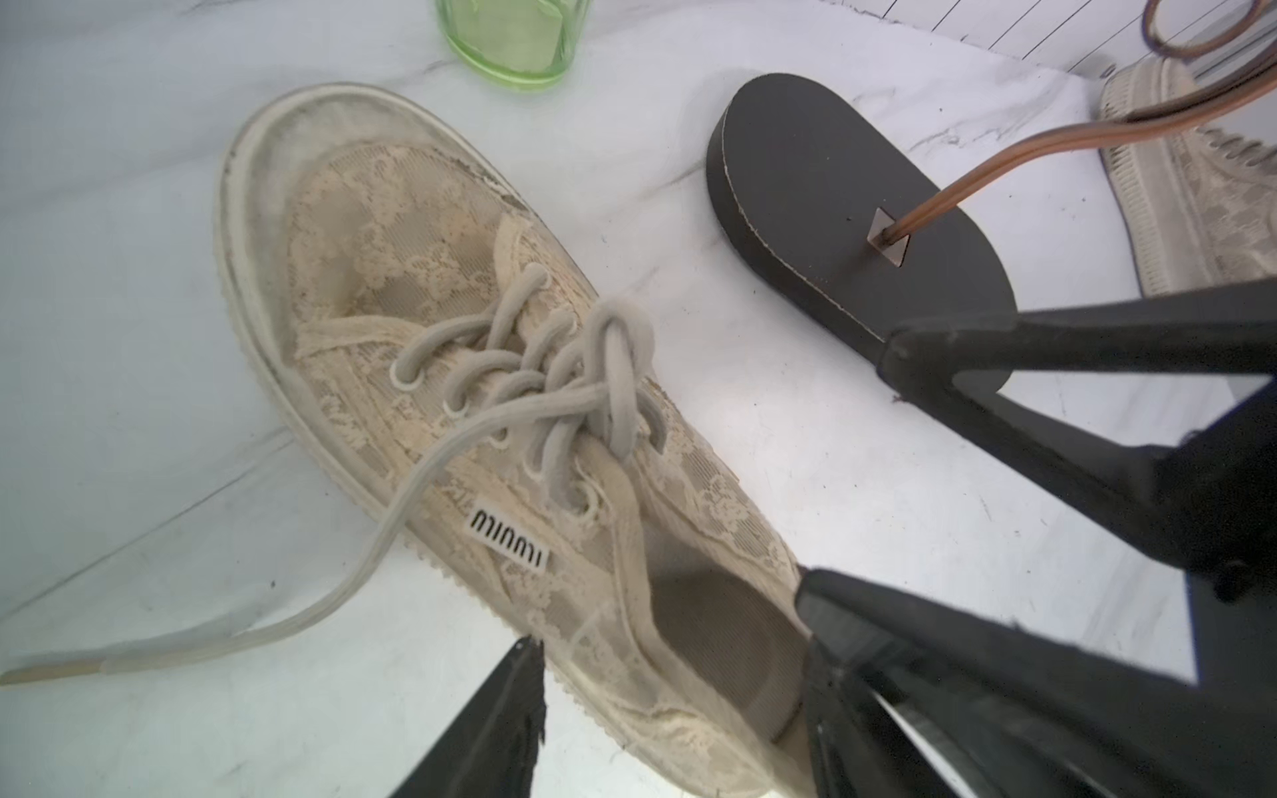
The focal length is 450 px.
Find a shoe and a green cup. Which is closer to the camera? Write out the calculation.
Shoe: pixel (1186, 195), depth ~ 36.7 cm
Green cup: pixel (512, 37), depth ~ 18.4 cm
Depths: 18.4 < 36.7
Closer to the camera: green cup
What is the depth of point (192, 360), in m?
0.139
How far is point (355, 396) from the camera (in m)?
0.116
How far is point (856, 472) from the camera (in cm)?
23.0
